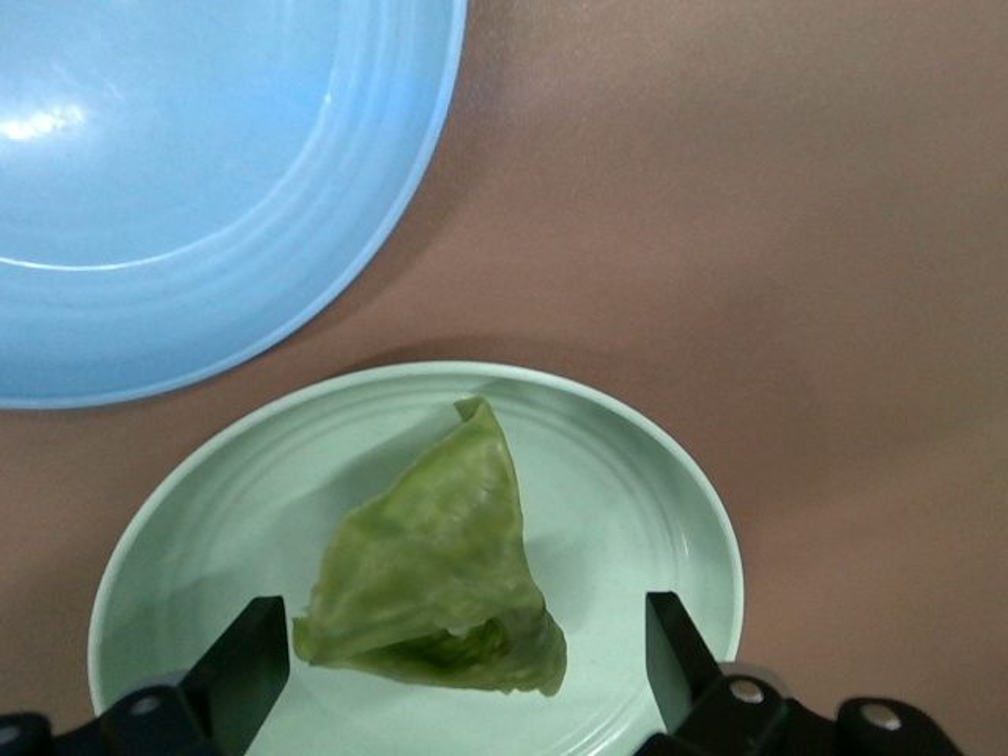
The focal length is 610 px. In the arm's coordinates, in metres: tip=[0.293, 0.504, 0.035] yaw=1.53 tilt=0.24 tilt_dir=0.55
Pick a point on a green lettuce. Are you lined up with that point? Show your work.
Green lettuce: at (433, 575)
Going straight down, the gripper lands at: (467, 602)
Error right in the picture ≈ -0.008 m
Error up in the picture ≈ 0.019 m
Picture right, in the arm's axes = (cos(yaw), sin(yaw)) = (cos(1.53), sin(1.53)) = (0.041, 0.999)
Picture up, in the arm's axes = (-sin(yaw), cos(yaw)) = (-0.999, 0.041)
Move = error right · picture right + error up · picture up = -0.008 · (0.041, 0.999) + 0.019 · (-0.999, 0.041) = (-0.019, -0.007) m
New position = tip + move = (0.293, 0.504) + (-0.019, -0.007) = (0.274, 0.497) m
Length of the move = √((-0.019)² + (-0.007)²) = 0.02025 m
Lined up (within 0.02 m)? 0.02025 ≥ 0.02, so no
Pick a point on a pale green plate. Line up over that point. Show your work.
Pale green plate: at (630, 490)
Going straight down, the gripper lands at: (467, 602)
Error right in the picture ≈ 0.056 m
Error up in the picture ≈ 0.013 m
Picture right, in the arm's axes = (cos(yaw), sin(yaw)) = (cos(1.53), sin(1.53)) = (0.041, 0.999)
Picture up, in the arm's axes = (-sin(yaw), cos(yaw)) = (-0.999, 0.041)
Move = error right · picture right + error up · picture up = 0.056 · (0.041, 0.999) + 0.013 · (-0.999, 0.041) = (-0.011, 0.056) m
New position = tip + move = (0.293, 0.504) + (-0.011, 0.056) = (0.282, 0.560) m
Length of the move = √((-0.011)² + 0.056²) = 0.057 m
Lined up before moving (within 0.02 m)? 0.057 ≥ 0.02, so no
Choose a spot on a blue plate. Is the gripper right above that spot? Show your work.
Blue plate: at (191, 189)
Going straight down, the gripper lands at: (467, 602)
Error right in the picture ≈ -0.062 m
Error up in the picture ≈ 0.107 m
Picture right, in the arm's axes = (cos(yaw), sin(yaw)) = (cos(1.53), sin(1.53)) = (0.041, 0.999)
Picture up, in the arm's axes = (-sin(yaw), cos(yaw)) = (-0.999, 0.041)
Move = error right · picture right + error up · picture up = -0.062 · (0.041, 0.999) + 0.107 · (-0.999, 0.041) = (-0.109, -0.058) m
New position = tip + move = (0.293, 0.504) + (-0.109, -0.058) = (0.184, 0.446) m
Length of the move = √((-0.109)² + (-0.058)²) = 0.123 m
Lined up (within 0.02 m)? 0.123 ≥ 0.02, so no
